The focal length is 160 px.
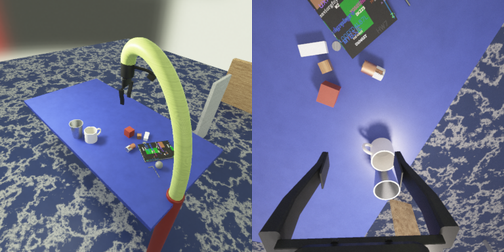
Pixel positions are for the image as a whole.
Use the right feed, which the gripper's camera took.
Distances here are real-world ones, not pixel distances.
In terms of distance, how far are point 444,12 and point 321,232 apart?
3.210 feet

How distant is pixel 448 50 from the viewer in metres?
0.446

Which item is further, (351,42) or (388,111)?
(388,111)

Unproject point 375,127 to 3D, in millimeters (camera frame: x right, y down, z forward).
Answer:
(-9, 6, 529)

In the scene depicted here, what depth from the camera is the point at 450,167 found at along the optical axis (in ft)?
5.831

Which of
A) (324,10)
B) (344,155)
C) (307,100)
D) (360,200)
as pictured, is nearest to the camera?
(324,10)

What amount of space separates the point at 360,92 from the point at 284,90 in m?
0.223

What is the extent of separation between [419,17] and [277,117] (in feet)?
1.631

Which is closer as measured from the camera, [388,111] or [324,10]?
[324,10]

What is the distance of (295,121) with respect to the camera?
0.496 m

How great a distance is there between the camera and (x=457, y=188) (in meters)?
1.933

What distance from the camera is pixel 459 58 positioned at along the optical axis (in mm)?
457

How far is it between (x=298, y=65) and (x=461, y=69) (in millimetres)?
463

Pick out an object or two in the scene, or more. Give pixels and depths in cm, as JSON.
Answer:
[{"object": "mug", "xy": [381, 157], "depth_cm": 57.0}, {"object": "cup", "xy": [387, 186], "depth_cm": 57.1}, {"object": "battery", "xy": [372, 70], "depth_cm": 41.8}, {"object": "coin", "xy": [336, 46], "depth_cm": 41.2}, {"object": "block", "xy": [328, 94], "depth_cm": 41.7}]

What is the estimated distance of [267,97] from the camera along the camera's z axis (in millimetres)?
454

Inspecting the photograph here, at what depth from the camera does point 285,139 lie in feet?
1.706

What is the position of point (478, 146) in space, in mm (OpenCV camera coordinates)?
(1014, 208, 1681)

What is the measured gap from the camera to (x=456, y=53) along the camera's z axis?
450mm
